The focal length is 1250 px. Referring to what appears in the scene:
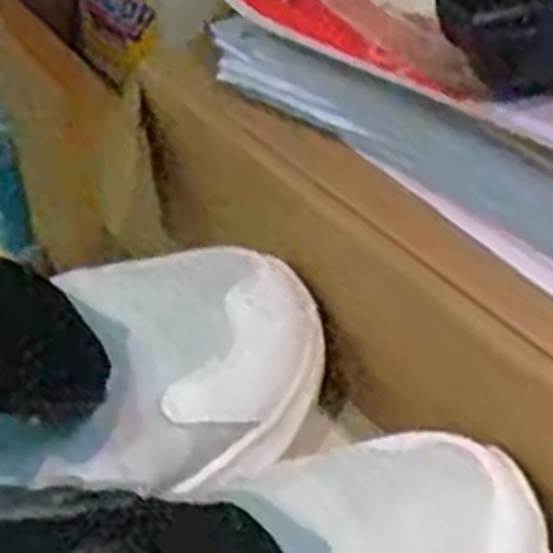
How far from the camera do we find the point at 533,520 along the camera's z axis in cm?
34.9

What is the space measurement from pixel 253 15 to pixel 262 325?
112mm

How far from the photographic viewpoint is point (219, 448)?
0.395 metres

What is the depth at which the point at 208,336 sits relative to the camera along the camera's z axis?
0.396 meters

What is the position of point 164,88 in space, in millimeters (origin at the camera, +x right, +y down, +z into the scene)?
(-42, -70, 459)

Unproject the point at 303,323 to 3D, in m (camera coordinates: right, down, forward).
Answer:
(0.009, 0.015, 0.413)

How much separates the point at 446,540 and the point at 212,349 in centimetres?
9.8

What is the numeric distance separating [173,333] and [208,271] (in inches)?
1.06

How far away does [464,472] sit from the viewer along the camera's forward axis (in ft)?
1.146

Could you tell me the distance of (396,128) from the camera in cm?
41.0

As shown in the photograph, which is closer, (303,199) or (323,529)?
(323,529)

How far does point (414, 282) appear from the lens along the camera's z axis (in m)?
0.396

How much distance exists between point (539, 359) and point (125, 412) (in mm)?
122

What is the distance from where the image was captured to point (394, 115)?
0.412 metres

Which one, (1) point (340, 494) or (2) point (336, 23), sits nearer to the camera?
(1) point (340, 494)

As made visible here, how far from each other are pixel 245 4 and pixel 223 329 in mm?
121

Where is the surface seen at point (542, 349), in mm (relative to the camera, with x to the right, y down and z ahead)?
(76, 21, 363)

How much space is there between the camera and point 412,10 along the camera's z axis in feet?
1.367

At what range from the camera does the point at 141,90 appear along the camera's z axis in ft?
1.561

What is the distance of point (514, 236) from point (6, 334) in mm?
151

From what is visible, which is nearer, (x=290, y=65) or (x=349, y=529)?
(x=349, y=529)
